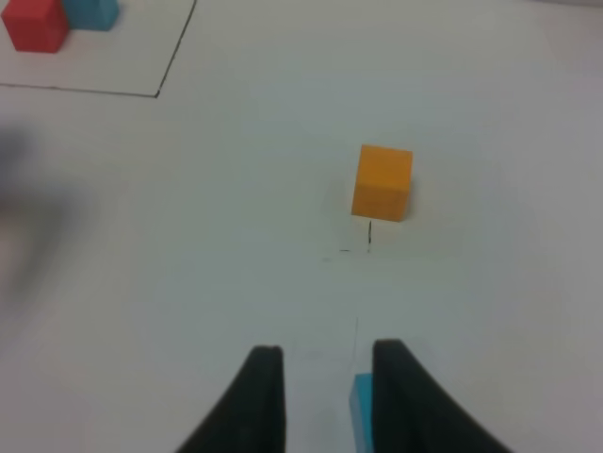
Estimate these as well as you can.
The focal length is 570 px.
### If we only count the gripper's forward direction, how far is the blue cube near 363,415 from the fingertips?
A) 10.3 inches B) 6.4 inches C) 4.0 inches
B

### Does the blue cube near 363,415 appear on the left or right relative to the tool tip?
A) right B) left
A

